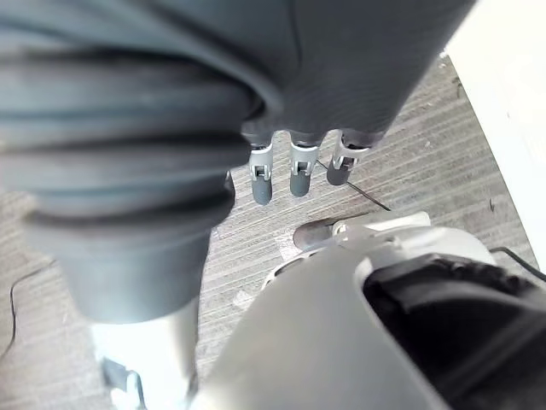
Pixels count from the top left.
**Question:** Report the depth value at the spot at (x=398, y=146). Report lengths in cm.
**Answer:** 59.5

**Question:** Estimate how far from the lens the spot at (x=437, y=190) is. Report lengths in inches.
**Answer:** 23.1

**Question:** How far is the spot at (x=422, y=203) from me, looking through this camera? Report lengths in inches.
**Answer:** 23.3

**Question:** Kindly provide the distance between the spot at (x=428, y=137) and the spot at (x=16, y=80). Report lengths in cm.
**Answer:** 69.5

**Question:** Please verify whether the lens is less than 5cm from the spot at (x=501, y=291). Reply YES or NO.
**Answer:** NO

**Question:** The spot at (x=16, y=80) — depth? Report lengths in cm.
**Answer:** 4.2

